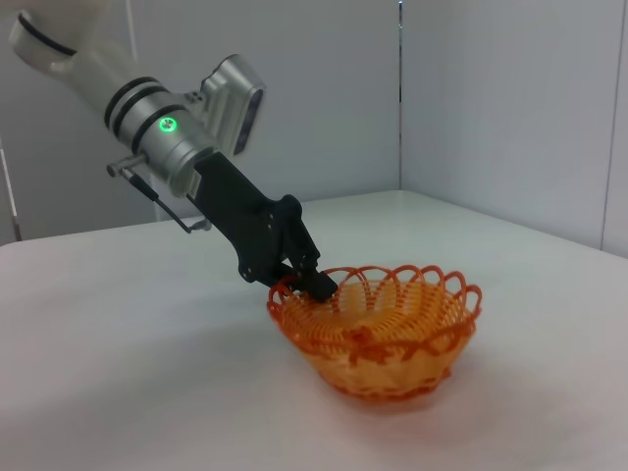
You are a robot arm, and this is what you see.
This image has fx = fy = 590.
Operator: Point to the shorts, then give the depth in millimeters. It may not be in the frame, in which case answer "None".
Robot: None
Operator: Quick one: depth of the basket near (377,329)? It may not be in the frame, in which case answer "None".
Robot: 417 mm.
